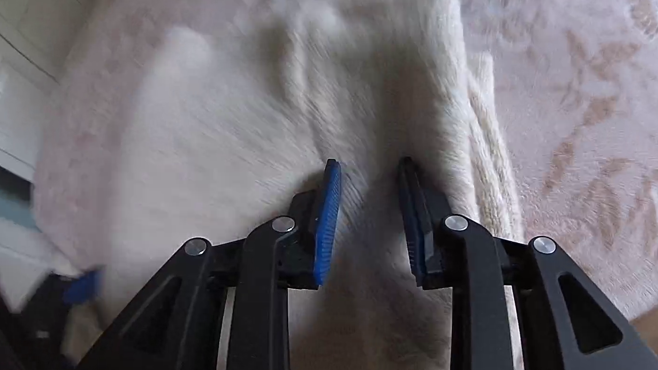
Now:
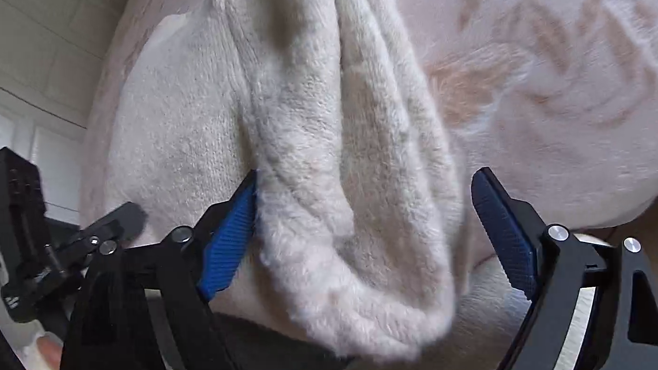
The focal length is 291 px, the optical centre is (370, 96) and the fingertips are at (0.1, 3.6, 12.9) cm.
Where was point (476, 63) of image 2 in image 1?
[549, 233]
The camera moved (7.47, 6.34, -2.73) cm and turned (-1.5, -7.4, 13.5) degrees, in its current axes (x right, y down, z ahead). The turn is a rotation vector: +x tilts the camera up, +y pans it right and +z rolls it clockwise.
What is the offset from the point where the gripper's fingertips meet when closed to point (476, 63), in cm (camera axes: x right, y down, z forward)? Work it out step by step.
Same point in image 1: (549, 233)
Lens distortion: too large to triangulate
Estimated depth ≈ 13.9 cm
Right of the camera ≈ 5.4 cm
Down from the camera ≈ -1.7 cm
Offset = (right, down, depth) - fingertips = (5.4, -1.7, 13.9) - (0.1, 3.6, 12.9) = (5.3, -5.3, 1.0) cm
Between the fingers? no
